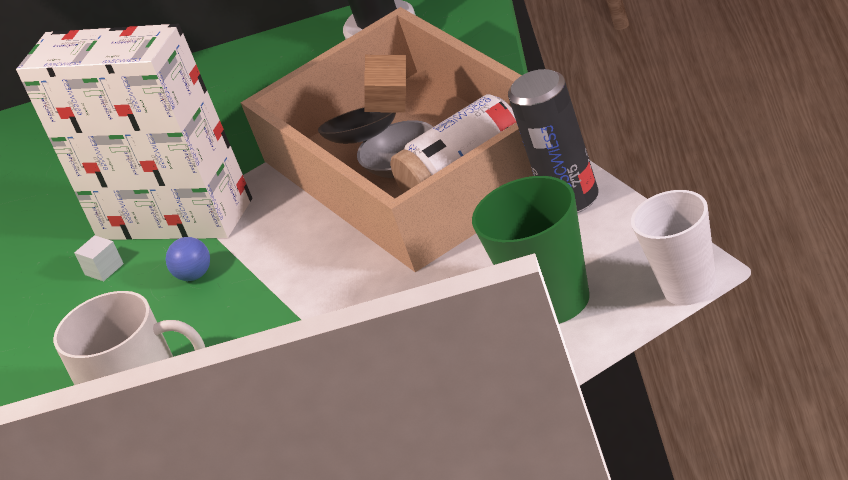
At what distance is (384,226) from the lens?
205.8cm

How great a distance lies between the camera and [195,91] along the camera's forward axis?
7.023 ft

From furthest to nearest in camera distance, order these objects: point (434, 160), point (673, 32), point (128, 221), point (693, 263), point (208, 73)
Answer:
point (673, 32)
point (208, 73)
point (128, 221)
point (434, 160)
point (693, 263)

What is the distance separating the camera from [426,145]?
2088 millimetres

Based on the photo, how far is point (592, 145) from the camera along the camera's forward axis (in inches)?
149.66

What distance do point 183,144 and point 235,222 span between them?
115 millimetres

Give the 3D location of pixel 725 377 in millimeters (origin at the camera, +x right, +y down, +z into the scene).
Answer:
(439, 200, 3229)

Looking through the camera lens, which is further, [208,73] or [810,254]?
[810,254]

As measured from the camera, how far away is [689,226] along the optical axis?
75.09 inches

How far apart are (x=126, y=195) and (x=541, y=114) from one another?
1.511 ft

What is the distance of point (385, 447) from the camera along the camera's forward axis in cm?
148.7

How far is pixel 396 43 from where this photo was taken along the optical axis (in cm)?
230.4

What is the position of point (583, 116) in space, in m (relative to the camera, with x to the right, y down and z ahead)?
(0.279, -0.216, 3.880)

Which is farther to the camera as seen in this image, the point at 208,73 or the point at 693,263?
the point at 208,73

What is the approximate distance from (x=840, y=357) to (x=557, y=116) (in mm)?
1323

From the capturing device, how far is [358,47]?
2.28m

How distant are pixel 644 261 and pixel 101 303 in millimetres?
491
